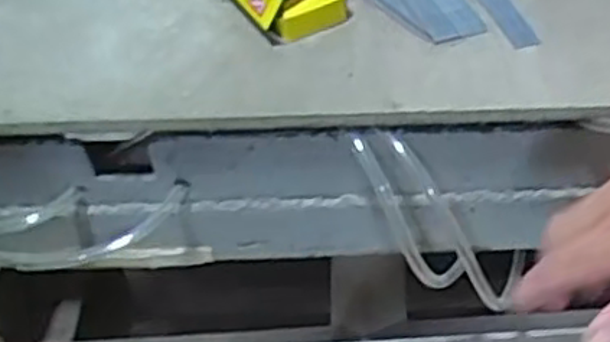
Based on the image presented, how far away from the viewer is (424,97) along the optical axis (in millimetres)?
652

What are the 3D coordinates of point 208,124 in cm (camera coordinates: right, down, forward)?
(-7.0, -3.3, 66.5)

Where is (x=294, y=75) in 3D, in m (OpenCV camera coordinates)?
(-0.006, -0.073, 0.683)

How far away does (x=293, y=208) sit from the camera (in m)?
0.74

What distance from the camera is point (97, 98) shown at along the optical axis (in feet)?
2.24

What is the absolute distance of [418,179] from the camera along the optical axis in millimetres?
708

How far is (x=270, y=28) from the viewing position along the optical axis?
709 millimetres

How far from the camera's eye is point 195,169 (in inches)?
28.14

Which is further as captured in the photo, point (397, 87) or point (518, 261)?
point (518, 261)

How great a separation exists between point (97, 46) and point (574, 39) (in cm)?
38.5

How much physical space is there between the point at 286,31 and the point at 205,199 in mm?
154

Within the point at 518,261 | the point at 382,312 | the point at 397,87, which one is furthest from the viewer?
the point at 382,312

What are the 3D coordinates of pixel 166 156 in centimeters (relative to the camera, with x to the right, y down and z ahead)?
(-10.7, -1.0, 70.7)

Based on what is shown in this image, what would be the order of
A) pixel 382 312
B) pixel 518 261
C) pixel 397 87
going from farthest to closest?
1. pixel 382 312
2. pixel 518 261
3. pixel 397 87

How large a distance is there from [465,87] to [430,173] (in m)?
0.08

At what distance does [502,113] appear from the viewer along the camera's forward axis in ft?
2.12

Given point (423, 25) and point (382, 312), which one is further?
point (382, 312)

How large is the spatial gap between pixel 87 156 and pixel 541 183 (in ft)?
1.20

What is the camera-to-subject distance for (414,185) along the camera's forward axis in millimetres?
713

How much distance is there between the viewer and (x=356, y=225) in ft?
2.48

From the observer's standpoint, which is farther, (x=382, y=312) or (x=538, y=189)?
(x=382, y=312)

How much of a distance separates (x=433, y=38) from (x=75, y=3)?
0.30m

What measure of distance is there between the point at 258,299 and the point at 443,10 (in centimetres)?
64.1
